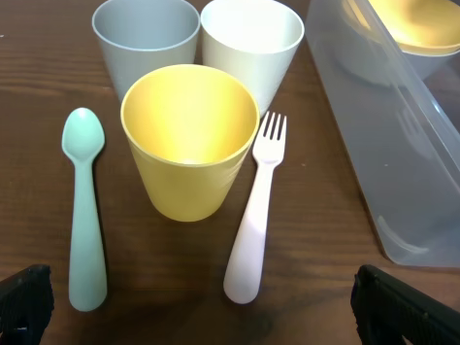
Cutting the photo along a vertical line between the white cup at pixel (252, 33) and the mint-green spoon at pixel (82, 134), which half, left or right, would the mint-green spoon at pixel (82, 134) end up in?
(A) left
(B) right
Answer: (A)
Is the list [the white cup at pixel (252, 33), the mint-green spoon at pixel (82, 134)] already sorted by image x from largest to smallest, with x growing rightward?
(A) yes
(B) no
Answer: (A)
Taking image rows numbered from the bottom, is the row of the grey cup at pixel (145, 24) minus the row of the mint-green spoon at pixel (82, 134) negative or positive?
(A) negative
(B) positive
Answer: (B)
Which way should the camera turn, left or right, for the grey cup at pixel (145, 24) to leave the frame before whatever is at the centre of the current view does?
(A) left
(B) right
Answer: (B)
